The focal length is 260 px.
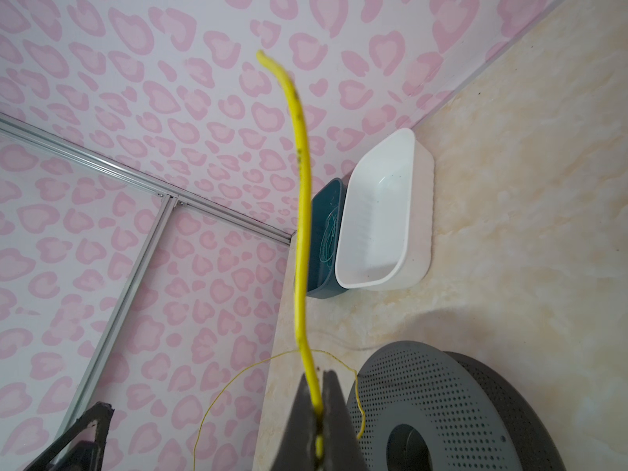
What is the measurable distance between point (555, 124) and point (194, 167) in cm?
75.4

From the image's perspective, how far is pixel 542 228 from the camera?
0.266 metres

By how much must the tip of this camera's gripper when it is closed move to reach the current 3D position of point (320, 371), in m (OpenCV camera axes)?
(0.012, 0.199, 0.420)

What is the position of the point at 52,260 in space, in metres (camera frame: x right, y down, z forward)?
(-0.633, 0.056, 0.644)

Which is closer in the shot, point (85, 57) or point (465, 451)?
point (465, 451)

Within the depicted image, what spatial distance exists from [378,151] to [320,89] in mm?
161

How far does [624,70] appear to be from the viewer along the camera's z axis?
250mm

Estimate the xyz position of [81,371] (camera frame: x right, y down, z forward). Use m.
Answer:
(-0.529, 0.289, 0.603)

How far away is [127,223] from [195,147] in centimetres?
29.3

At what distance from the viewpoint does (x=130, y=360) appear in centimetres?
65.4

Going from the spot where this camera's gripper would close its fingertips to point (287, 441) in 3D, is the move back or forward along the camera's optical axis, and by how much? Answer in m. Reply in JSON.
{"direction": "back", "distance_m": 0.030}

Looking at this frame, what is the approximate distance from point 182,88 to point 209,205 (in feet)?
1.200

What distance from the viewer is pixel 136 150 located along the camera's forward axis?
0.721 m

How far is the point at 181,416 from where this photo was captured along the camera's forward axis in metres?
0.668

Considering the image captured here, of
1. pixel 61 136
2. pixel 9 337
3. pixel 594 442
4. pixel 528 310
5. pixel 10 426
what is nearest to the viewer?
pixel 594 442

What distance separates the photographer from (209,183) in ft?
2.597

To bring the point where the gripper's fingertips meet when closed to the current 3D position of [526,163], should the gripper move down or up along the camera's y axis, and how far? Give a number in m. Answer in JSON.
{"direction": "up", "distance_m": 0.129}

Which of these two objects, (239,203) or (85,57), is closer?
(85,57)

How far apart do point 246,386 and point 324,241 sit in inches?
18.20

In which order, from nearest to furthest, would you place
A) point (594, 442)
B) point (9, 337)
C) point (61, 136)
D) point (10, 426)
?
1. point (594, 442)
2. point (10, 426)
3. point (9, 337)
4. point (61, 136)

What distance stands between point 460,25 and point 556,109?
198mm

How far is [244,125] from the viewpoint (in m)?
0.605

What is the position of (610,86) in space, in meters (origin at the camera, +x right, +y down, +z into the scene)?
(0.290, -0.137, 0.255)

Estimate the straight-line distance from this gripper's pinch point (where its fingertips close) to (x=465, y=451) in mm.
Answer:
191

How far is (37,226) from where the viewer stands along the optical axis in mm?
651

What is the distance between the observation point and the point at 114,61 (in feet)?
1.728

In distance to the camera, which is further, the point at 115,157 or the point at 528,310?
the point at 115,157
